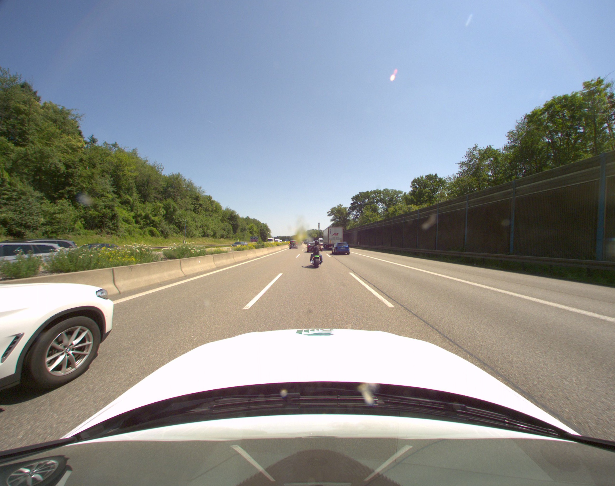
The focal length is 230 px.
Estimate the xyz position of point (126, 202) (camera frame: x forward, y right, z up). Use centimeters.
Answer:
(4900, -3940, 829)

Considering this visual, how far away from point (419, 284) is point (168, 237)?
5610 centimetres

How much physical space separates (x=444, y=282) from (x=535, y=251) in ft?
25.4

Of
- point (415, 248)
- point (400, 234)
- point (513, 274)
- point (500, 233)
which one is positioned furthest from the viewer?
point (400, 234)

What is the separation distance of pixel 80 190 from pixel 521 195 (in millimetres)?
52408

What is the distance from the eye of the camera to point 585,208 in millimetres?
9835

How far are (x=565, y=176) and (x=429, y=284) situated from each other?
940 cm

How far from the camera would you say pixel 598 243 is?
9423mm

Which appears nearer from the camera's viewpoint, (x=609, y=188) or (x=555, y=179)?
(x=609, y=188)

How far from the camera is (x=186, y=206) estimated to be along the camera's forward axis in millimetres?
68750

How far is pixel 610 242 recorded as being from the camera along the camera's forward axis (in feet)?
29.5

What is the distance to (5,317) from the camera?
204cm

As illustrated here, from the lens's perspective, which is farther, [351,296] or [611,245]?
[611,245]

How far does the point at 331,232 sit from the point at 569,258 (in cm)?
2995

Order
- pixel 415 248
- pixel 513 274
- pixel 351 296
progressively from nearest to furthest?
pixel 351 296 → pixel 513 274 → pixel 415 248

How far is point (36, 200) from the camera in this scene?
27.9 meters

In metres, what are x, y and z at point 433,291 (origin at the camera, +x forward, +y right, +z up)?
(6.90, 3.65, -1.47)

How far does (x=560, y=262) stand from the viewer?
954 cm

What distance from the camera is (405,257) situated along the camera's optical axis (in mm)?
20288

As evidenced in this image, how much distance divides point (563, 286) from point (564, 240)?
5015mm

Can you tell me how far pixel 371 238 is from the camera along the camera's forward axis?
44376mm

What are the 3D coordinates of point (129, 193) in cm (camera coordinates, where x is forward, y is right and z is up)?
(5149, -4077, 1061)

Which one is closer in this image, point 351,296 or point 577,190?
point 351,296
